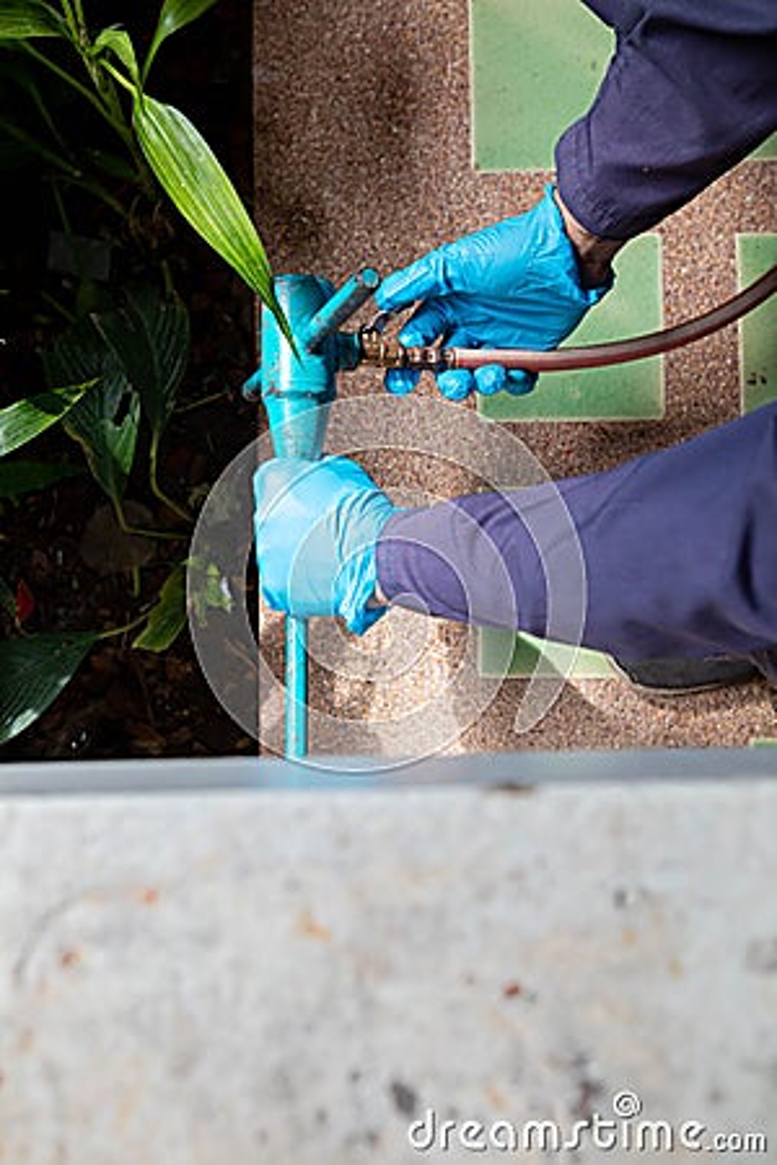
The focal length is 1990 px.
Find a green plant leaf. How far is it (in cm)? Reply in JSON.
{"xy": [203, 195], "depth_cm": 148.1}
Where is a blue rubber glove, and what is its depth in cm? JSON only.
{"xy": [493, 299], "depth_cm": 160.4}
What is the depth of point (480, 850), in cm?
85.0
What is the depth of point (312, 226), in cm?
178.9
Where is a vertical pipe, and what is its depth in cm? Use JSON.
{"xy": [296, 687], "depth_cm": 164.9}
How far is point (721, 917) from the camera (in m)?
0.85
